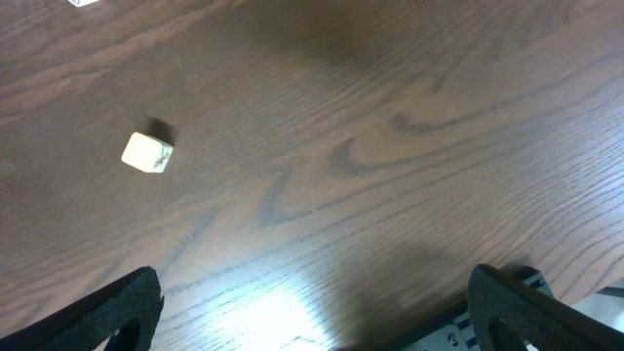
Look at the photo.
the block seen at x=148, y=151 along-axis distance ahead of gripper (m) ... 0.206
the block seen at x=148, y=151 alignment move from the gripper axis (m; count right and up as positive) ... [-0.153, -0.033]
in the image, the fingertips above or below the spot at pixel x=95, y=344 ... above
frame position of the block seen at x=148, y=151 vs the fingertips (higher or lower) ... higher
